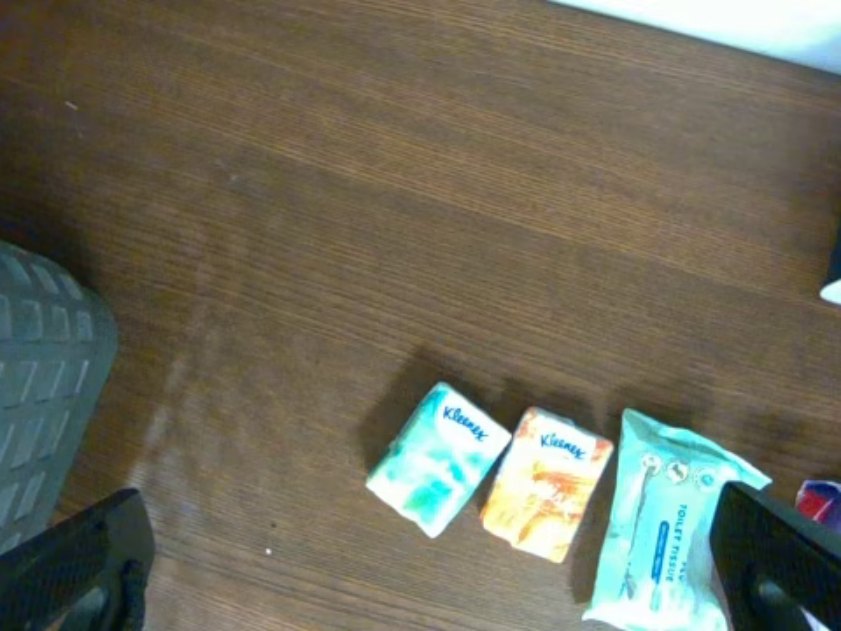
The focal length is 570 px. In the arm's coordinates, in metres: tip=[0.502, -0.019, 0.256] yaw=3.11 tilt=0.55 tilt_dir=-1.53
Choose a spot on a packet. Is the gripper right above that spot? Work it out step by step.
Packet: pixel (558, 458)
Where the gripper would land: (453, 414)
Error right in the image ~ 0.060 m
Error up in the image ~ -0.025 m
Image right, in the arm's axes = (cos(yaw), sin(yaw)) = (cos(3.11), sin(3.11)) = (-1.000, 0.032)
Image up, in the arm's axes = (-sin(yaw), cos(yaw)) = (-0.032, -1.000)
Move = error right * image right + error up * image up = 0.060 * (-1.000, 0.032) + (-0.025) * (-0.032, -1.000) = (-0.059, 0.027) m
Goal = tip + move = (0.502, -0.019) + (-0.059, 0.027) = (0.443, 0.008) m
Length of the move = sqrt((-0.059)**2 + 0.027**2) = 0.065 m
Lined up (within 0.02 m)? 0.065 >= 0.02, so no
